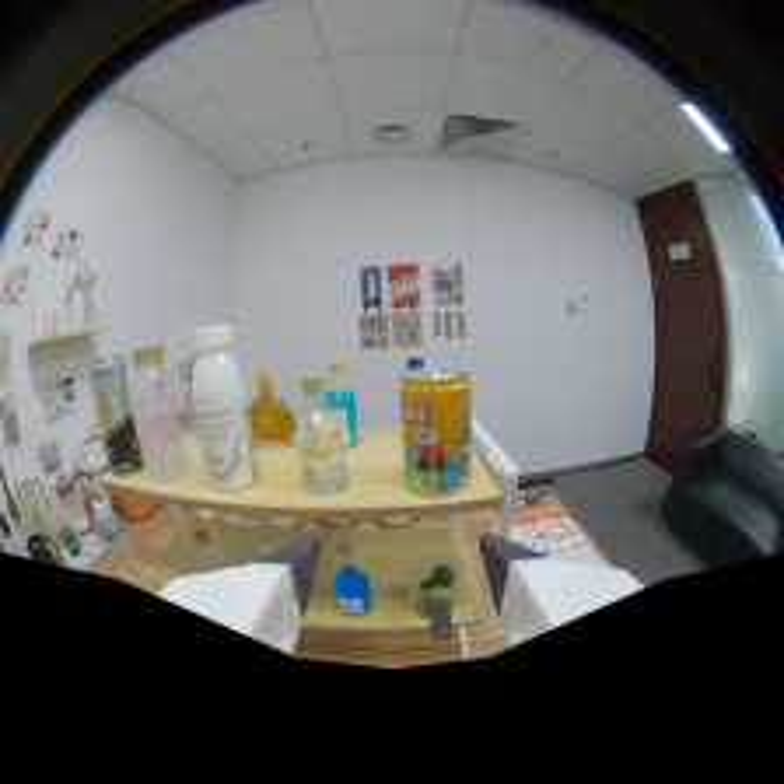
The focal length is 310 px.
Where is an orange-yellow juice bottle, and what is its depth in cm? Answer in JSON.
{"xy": [435, 428], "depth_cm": 21.7}
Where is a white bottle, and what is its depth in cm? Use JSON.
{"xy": [218, 411], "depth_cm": 22.8}
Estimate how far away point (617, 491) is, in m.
1.783
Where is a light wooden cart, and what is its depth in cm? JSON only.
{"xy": [376, 495], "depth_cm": 24.0}
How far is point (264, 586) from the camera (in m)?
0.074
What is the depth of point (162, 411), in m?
0.245
